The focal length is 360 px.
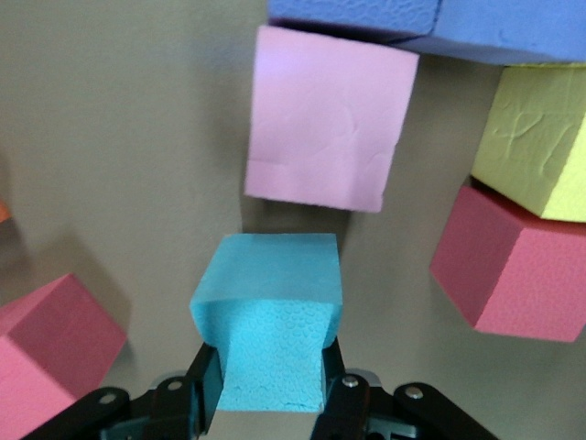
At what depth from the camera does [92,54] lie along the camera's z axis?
17.6cm

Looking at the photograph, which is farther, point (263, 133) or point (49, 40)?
point (49, 40)

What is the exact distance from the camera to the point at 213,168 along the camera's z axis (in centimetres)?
20.1

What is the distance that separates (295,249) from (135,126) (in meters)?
0.11

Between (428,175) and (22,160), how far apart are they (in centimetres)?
23.0

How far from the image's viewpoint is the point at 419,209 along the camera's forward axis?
0.22 m

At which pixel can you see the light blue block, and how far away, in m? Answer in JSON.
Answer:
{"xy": [270, 316], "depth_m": 0.131}

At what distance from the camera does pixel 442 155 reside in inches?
7.96

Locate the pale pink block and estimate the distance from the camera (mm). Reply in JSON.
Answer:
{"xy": [325, 115], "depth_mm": 132}

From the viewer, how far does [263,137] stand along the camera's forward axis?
0.13 metres

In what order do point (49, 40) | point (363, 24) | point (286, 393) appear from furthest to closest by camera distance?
1. point (49, 40)
2. point (286, 393)
3. point (363, 24)

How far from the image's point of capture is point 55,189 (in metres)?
0.20

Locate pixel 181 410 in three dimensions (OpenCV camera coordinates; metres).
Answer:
(-0.032, 0.052, 0.098)

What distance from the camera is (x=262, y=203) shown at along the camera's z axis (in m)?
0.21

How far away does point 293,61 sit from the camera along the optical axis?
0.406ft

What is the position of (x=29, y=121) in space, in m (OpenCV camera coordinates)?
(-0.141, -0.053, 0.187)

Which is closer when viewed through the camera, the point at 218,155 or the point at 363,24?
the point at 363,24

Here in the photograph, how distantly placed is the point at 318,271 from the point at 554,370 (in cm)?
25.7

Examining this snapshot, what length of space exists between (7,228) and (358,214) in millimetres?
210
